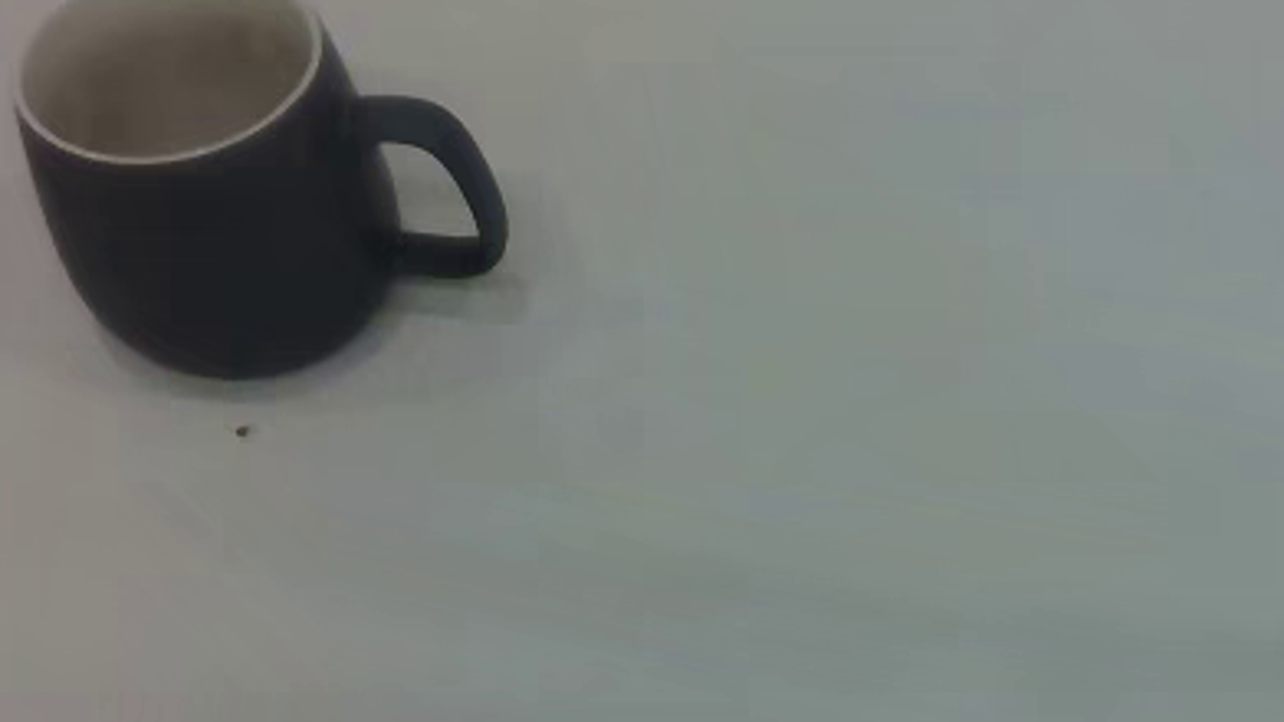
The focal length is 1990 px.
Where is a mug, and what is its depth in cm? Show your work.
Position in the image: (205, 146)
Opposite edges: (55, 248), (357, 94)
Size in pixels = sqrt((357 - 55)^2 + (248 - 94)^2) = 339 px
True size ≈ 9.5 cm
Distance = focal length * true size / size in pixels = 1990 * 9.5 / 339 = 55.8 cm
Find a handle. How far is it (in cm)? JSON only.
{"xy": [408, 123], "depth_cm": 54.7}
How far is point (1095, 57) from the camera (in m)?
0.663
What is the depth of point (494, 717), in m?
0.530
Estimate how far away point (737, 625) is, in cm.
54.6
